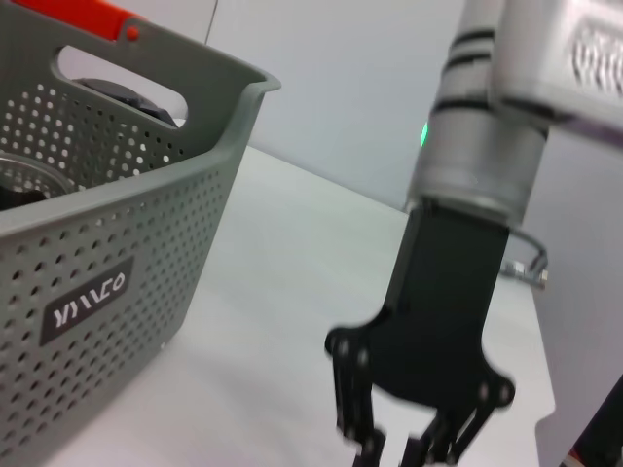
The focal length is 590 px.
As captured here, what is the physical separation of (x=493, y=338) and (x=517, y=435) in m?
0.15

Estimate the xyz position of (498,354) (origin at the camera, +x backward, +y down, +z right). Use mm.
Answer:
(-570, 112, 184)

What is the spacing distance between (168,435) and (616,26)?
0.29m

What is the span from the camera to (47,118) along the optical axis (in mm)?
445

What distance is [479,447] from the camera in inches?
16.96

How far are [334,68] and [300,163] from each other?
5.83 inches

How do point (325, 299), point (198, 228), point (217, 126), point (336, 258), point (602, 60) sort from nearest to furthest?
point (602, 60) < point (198, 228) < point (217, 126) < point (325, 299) < point (336, 258)

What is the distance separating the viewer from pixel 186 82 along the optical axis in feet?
1.33

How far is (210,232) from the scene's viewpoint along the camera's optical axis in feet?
1.23

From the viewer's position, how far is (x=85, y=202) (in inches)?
8.37

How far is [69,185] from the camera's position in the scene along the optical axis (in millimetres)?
326

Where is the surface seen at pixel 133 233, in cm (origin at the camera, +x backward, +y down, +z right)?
(-26.7, -0.2, -7.7)

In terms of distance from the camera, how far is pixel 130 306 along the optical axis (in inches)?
11.82

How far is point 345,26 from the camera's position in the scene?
810mm

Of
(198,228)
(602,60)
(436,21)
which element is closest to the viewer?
(602,60)

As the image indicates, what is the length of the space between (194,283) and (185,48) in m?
0.16

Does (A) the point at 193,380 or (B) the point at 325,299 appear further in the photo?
(B) the point at 325,299

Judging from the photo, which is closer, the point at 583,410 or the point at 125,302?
the point at 125,302

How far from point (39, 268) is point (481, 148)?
183 mm

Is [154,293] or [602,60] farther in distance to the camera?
[154,293]

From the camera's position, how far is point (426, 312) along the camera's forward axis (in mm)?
262

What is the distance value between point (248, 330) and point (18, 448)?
0.717 feet

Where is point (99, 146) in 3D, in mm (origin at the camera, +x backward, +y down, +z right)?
(-439, -67, -151)
